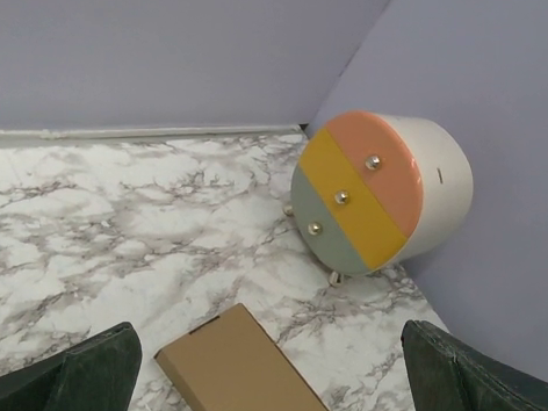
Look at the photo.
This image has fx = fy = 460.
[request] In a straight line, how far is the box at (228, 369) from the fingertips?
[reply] 0.410 m.
